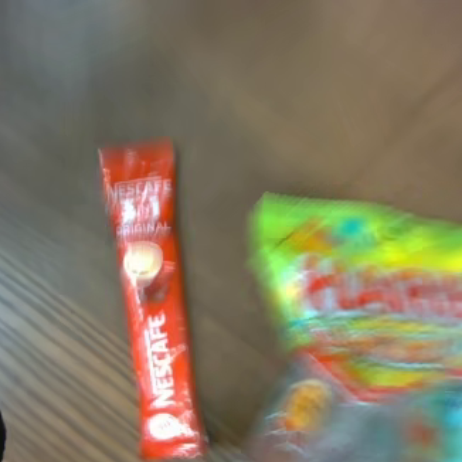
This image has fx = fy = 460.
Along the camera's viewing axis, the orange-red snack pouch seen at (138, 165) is 21.5 centimeters out.
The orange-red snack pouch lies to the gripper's left.
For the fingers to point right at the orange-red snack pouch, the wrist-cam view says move up.
